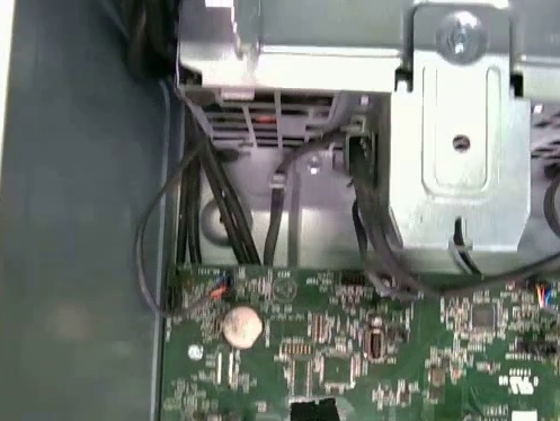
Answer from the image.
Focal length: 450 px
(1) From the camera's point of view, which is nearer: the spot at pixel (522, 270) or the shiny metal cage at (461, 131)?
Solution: The closer one is the shiny metal cage at (461, 131).
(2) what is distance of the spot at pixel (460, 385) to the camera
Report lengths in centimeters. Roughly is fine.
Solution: The depth is 22 cm.
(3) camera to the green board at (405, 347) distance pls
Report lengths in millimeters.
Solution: It's 223 mm away.
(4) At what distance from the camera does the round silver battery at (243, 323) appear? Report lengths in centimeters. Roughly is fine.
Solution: It's about 22 cm away.
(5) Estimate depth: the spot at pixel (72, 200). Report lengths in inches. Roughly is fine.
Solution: 5 in or so.
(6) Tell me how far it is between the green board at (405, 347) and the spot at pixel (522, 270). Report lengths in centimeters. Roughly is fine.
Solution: Looks like 7 cm.
